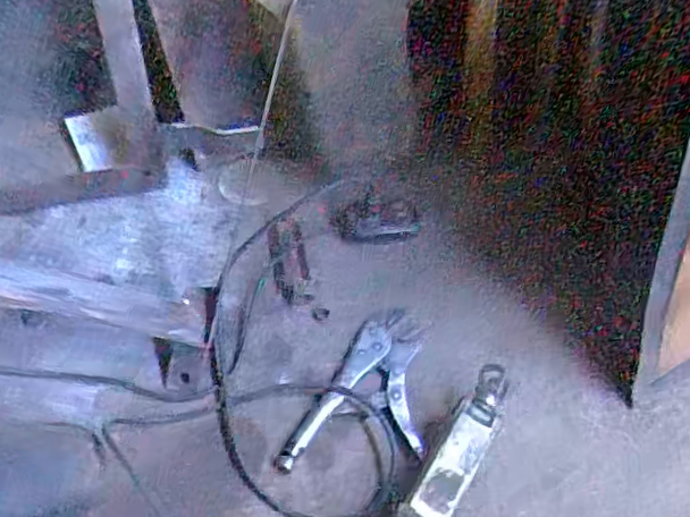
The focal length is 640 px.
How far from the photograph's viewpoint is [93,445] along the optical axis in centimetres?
57.2

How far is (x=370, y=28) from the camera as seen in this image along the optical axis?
627 mm

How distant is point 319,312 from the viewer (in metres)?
0.716

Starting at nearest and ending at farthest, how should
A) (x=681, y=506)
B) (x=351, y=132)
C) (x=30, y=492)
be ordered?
(x=30, y=492) < (x=681, y=506) < (x=351, y=132)

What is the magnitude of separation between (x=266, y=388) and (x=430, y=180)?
0.300 metres

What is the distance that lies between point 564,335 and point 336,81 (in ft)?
1.222

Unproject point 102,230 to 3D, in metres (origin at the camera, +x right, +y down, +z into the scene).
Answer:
(-0.290, -0.033, 0.762)

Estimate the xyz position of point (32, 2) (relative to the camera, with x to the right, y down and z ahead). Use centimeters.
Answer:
(-34.9, -28.6, 71.2)

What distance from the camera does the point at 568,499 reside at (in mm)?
629

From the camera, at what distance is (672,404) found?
2.263ft

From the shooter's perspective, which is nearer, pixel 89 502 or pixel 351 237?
pixel 89 502

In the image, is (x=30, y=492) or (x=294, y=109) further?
(x=294, y=109)

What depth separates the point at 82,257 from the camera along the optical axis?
0.738m

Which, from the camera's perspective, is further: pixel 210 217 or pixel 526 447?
pixel 210 217

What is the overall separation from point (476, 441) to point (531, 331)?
0.163 m

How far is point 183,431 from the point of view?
63.2cm

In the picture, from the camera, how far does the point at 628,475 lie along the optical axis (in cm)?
64.6

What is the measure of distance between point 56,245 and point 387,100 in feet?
1.376

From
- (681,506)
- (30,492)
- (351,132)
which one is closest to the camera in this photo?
(30,492)

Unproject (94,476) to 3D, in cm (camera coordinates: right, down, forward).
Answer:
(-21.7, 18.9, 55.2)

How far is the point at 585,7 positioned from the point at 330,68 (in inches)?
10.88

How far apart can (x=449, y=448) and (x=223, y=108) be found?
1.518ft

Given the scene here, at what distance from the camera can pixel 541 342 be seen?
693mm
